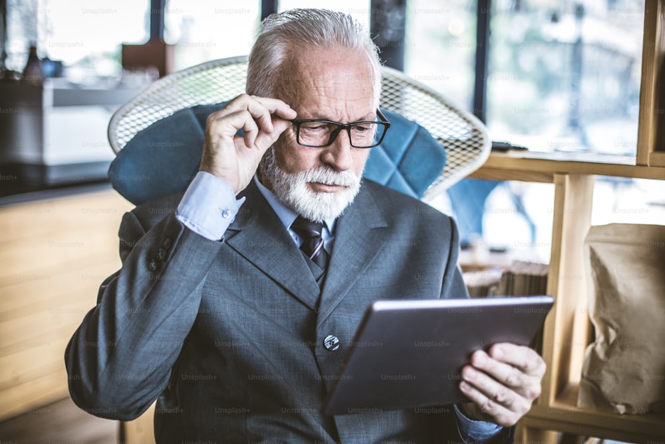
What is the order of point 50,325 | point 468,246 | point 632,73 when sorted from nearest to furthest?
point 50,325 → point 468,246 → point 632,73

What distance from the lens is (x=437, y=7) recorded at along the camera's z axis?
5.36 metres

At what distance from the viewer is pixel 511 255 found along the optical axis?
4.26 meters

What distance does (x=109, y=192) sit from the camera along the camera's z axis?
337 centimetres

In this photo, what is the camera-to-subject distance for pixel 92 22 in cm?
523

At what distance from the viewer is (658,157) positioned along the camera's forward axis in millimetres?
1636

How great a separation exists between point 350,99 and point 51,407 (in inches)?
91.6

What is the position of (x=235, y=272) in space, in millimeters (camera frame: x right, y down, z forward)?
(-197, 103, 1429)

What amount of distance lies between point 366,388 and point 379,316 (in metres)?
0.17

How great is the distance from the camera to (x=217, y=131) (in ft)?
4.36

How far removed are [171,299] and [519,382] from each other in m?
0.63

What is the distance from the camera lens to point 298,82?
1473mm

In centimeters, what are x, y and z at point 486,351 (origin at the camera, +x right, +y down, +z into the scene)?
(26, 22, 118)

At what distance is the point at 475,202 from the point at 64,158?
2.53m

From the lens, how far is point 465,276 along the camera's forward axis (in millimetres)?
2158

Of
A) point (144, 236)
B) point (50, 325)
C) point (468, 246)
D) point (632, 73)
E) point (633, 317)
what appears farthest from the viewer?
point (632, 73)

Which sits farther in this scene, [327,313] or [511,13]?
[511,13]

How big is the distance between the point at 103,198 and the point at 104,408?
2.16 m

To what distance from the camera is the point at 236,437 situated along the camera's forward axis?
1387mm

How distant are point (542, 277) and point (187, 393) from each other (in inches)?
39.5

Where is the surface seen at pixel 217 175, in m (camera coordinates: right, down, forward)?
(-0.22, -0.09, 1.32)

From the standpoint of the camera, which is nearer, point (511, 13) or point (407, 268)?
point (407, 268)

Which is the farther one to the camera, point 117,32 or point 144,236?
point 117,32
